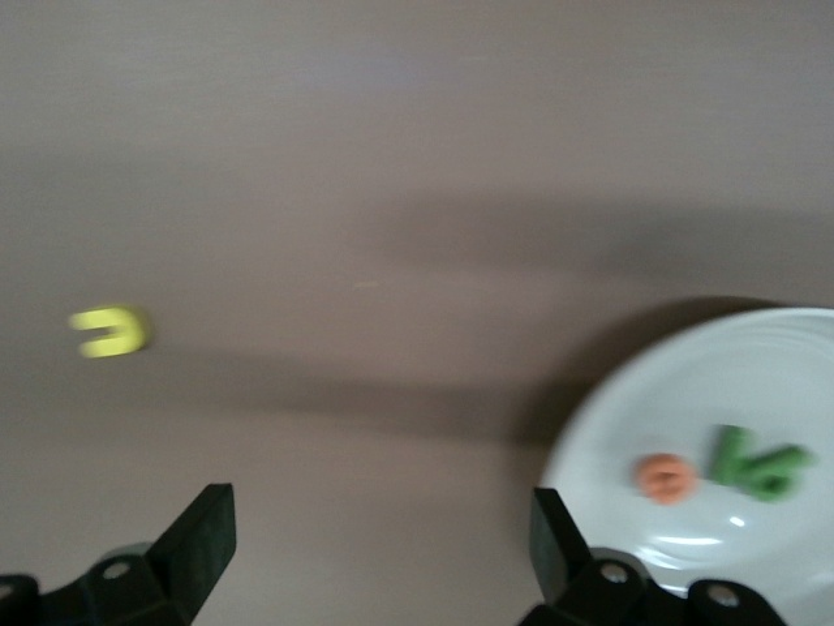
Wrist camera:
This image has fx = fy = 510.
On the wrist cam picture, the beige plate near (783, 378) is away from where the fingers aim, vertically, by 0.02 meters up.
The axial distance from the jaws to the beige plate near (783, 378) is 0.08 meters.
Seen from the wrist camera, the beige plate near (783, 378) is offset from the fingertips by 0.19 meters right.
